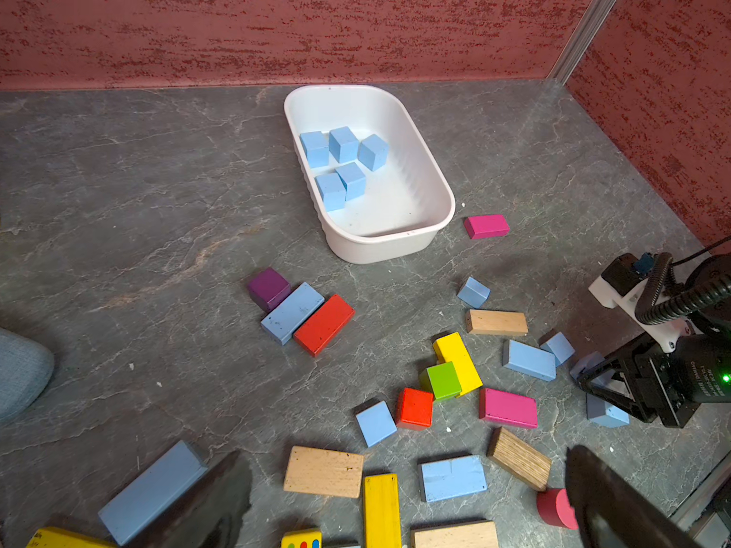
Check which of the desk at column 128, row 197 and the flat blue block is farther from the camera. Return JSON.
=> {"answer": "desk"}
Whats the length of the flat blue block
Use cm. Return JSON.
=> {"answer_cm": 5.9}
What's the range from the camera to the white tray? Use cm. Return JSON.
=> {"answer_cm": 34.5}
